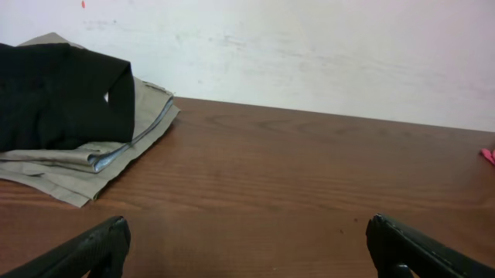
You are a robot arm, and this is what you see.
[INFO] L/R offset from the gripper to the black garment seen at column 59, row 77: left by 253 mm
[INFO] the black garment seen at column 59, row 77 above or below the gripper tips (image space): above
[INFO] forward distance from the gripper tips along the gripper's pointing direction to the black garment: 262 mm
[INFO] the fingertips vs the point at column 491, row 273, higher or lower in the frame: higher
